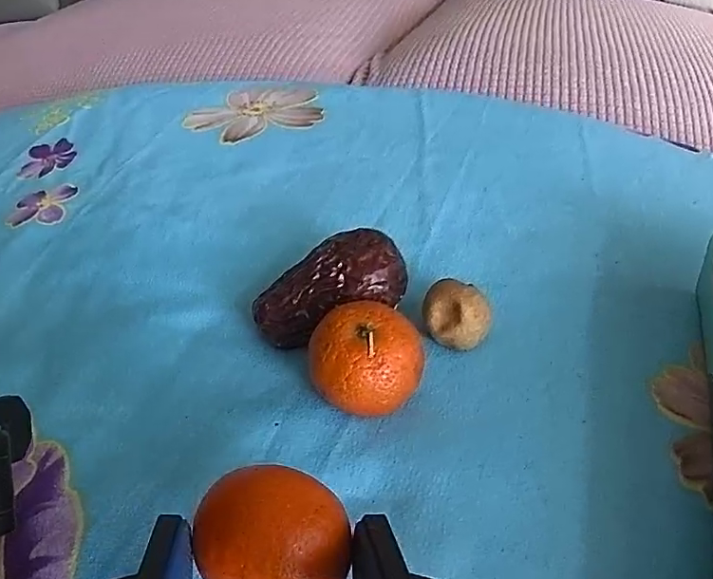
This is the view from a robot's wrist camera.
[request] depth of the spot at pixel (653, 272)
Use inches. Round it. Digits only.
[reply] 9
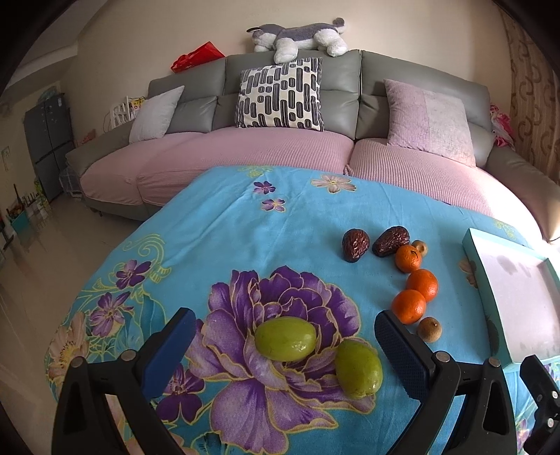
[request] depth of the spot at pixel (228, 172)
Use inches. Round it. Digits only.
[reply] 18
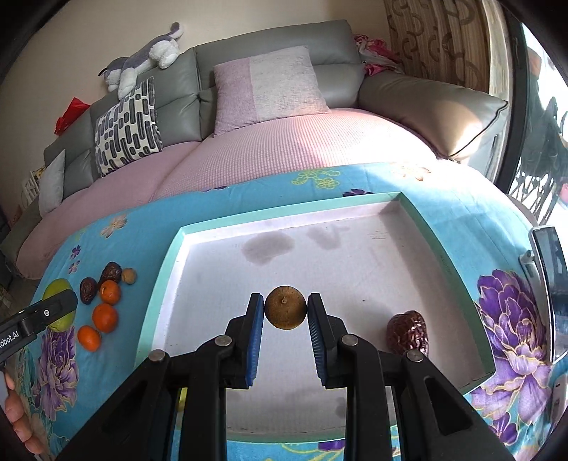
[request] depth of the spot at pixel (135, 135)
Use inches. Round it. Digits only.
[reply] 27
